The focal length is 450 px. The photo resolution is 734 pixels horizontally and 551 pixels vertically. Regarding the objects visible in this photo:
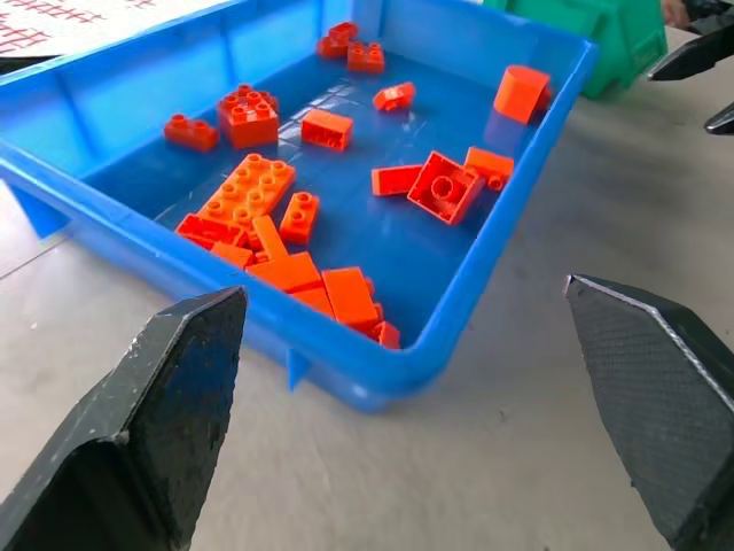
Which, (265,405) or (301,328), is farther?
(265,405)

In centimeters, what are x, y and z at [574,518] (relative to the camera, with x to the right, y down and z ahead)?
(7.7, 9.2, 17.2)

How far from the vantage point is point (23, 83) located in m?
0.198

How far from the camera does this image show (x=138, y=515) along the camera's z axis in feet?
0.201

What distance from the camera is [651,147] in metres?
0.367

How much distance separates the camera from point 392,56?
1.305ft

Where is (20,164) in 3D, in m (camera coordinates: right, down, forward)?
(-0.136, -0.044, 0.171)

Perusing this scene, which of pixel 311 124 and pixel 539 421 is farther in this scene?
pixel 311 124

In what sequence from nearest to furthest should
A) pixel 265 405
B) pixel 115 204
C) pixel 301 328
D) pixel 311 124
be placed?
pixel 301 328 → pixel 115 204 → pixel 265 405 → pixel 311 124

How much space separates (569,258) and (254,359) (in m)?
0.184

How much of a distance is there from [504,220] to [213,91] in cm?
22.4

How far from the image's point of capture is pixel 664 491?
68 mm

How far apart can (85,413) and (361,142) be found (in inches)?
10.71

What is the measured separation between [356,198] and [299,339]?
0.146 metres

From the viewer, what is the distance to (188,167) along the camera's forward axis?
264 mm

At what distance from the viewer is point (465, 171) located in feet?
0.806

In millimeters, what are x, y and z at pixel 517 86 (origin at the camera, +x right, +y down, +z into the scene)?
(109, -144, 337)

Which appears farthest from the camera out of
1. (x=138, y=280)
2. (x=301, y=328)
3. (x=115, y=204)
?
(x=138, y=280)

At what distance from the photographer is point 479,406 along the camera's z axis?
0.197 metres

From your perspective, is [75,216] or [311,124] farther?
[311,124]

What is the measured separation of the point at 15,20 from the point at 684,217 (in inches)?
20.83

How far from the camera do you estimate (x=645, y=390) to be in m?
0.072

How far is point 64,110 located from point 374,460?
22.1 cm
